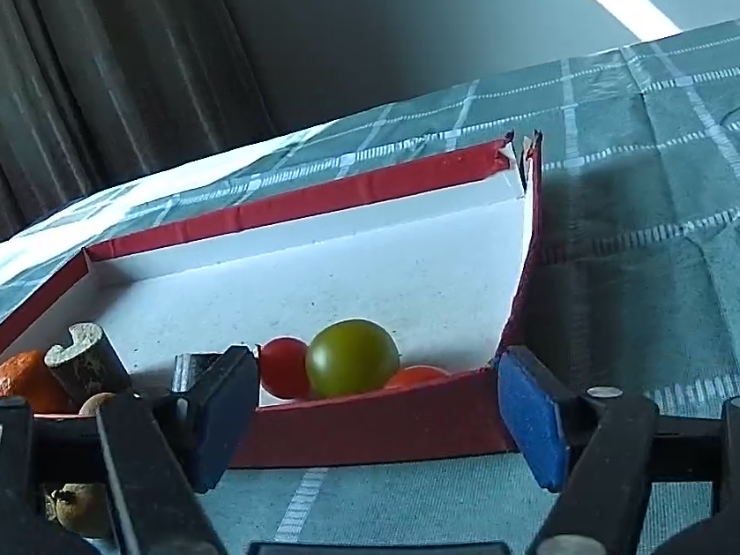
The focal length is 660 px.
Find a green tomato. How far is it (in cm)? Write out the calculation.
Location: (353, 356)
Opposite edges: (306, 366), (396, 347)
Size in the image = sqrt((396 - 306)^2 + (366 - 347)^2) = 92 px
Physical size: about 3.3 cm
Depth = focal length * physical size / size in the image = 660 * 3.3 / 92 = 23.7 cm
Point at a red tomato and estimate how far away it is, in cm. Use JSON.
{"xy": [280, 356], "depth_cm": 25.2}
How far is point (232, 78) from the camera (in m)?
1.42
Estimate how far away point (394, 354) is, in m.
0.23
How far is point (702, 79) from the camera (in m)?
0.43
